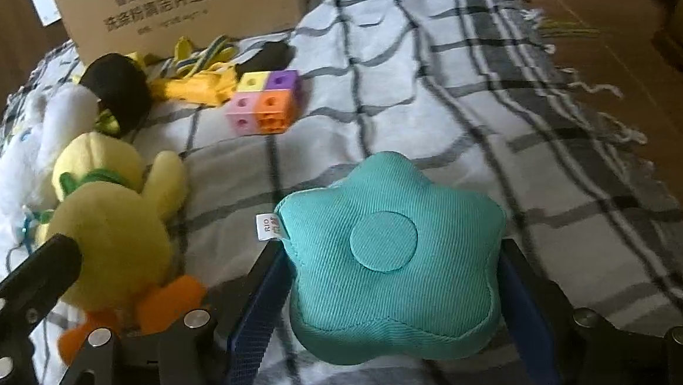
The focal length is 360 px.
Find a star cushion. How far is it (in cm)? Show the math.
Pixel: (391, 254)
Edges: (292, 262), (498, 250)
Size in pixels = sqrt((498 - 292)^2 + (262 - 250)^2) = 206 px
Physical size: about 6.1 cm
Depth = focal length * physical size / size in pixels = 360 * 6.1 / 206 = 10.7 cm
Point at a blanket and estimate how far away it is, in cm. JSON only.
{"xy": [444, 102], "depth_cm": 19.6}
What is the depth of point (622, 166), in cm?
18.4
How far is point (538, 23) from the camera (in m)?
0.306
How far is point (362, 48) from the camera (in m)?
0.260
